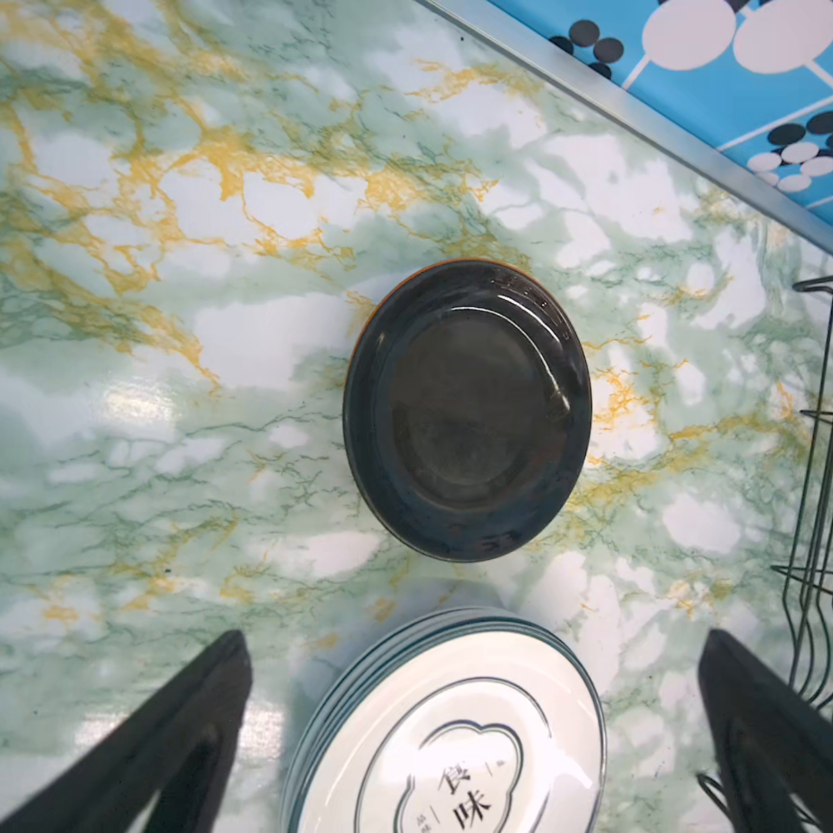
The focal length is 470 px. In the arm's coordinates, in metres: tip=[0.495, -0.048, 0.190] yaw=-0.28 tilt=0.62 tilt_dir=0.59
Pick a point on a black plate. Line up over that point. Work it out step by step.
Black plate: pixel (468, 383)
Spot straight below the gripper: (330, 487)
Offset right in the image: about 0.075 m
Offset up in the image: about 0.054 m
Image right, in the arm's axes = (cos(yaw), sin(yaw)) = (cos(-0.28), sin(-0.28)) = (0.961, -0.276)
Image up, in the arm's axes = (-sin(yaw), cos(yaw)) = (0.276, 0.961)
Move = offset right * image right + offset up * image up = 0.075 * (0.961, -0.276) + 0.054 * (0.276, 0.961) = (0.087, 0.031) m
Goal = tip + move = (0.495, -0.048) + (0.087, 0.031) = (0.582, -0.017) m
Distance to move = sqrt(0.087^2 + 0.031^2) = 0.092 m
Lined up before moving (within 0.02 m)? 0.092 >= 0.02, so no
